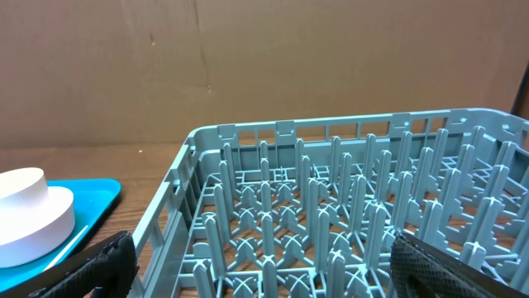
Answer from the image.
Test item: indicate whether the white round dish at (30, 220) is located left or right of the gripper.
Left
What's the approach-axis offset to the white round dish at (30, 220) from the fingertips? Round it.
18 centimeters
